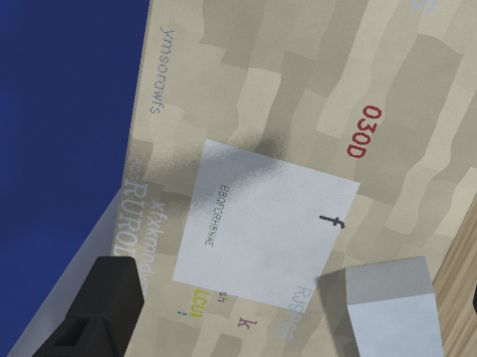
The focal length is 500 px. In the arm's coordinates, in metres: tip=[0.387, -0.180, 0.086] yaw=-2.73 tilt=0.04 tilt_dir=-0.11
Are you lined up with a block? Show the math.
Block: pixel (396, 325)
Going straight down, the gripper lands at: (317, 106)
Offset right in the picture ≈ 0.043 m
Offset up in the picture ≈ -0.111 m
Picture right, in the arm's axes = (cos(yaw), sin(yaw)) = (cos(-2.73), sin(-2.73)) = (-0.916, -0.400)
Picture up, in the arm's axes = (-sin(yaw), cos(yaw)) = (0.400, -0.916)
Move = offset right × picture right + offset up × picture up = 0.043 × (-0.916, -0.400) + (-0.111) × (0.400, -0.916) = (-0.084, 0.084) m
Target = tip + move = (0.387, -0.180) + (-0.084, 0.084) = (0.303, -0.096) m
Distance to move = √((-0.084)² + 0.084²) = 0.119 m
Lined up (within 0.02 m)? 0.119 ≥ 0.02, so no
